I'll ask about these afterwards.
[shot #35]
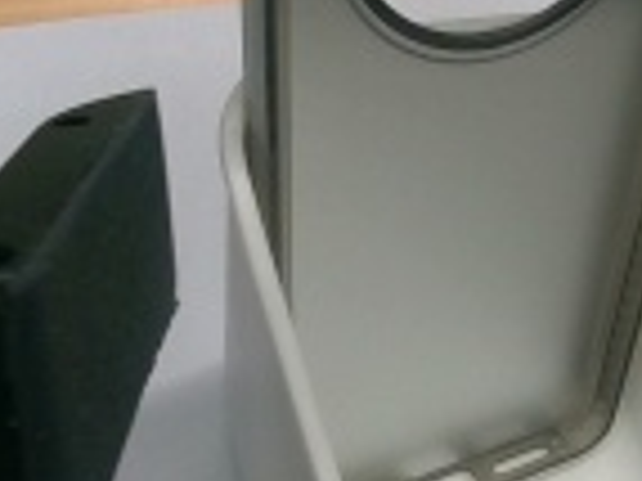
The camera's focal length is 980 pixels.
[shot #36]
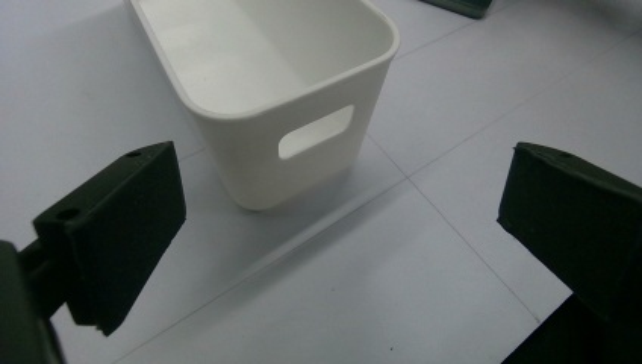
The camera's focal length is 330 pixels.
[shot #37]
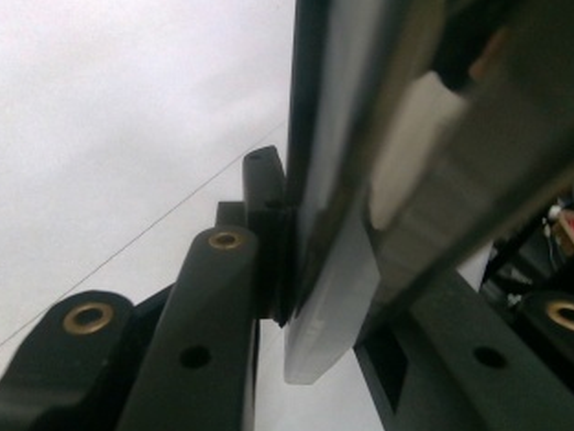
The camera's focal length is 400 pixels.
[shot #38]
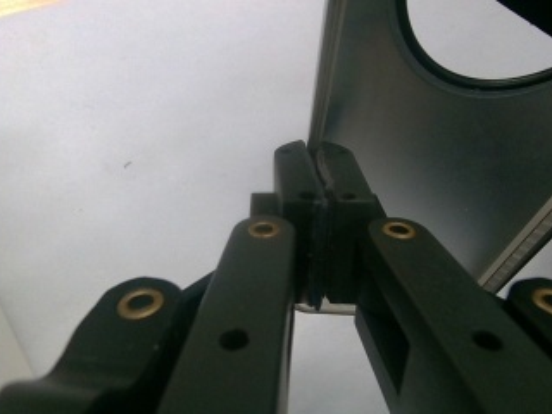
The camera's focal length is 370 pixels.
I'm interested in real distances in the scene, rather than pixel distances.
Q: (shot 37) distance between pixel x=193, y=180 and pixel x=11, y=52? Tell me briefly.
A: I'd say 131 millimetres.
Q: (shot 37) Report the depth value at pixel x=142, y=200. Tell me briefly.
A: Pixel x=142, y=200 sits about 217 millimetres away.
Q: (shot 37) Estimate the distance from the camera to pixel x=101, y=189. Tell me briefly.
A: About 209 millimetres.
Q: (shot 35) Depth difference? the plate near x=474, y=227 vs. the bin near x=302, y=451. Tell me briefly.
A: It's 50 millimetres deeper.
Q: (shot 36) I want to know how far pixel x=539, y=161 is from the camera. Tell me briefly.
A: Pixel x=539, y=161 sits about 78 millimetres away.
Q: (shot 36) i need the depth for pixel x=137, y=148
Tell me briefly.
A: The depth is 218 millimetres.
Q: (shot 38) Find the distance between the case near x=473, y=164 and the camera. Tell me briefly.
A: It's roughly 124 millimetres from the lens.
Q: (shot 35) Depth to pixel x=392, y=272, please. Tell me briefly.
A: 166 millimetres.
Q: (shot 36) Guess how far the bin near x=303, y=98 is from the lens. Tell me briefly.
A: I'd say 123 millimetres.
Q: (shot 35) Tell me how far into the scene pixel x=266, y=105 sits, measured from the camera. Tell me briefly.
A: I'd say 130 millimetres.
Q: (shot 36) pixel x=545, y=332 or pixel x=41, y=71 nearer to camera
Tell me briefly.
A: Going with pixel x=545, y=332.
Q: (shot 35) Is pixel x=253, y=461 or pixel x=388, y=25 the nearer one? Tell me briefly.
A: Going with pixel x=388, y=25.
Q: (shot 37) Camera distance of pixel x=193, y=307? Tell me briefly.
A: Pixel x=193, y=307 sits about 61 millimetres away.
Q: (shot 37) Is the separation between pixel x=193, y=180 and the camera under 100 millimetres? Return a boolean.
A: False
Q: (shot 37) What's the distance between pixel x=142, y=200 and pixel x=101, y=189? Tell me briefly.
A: 22 millimetres or so.
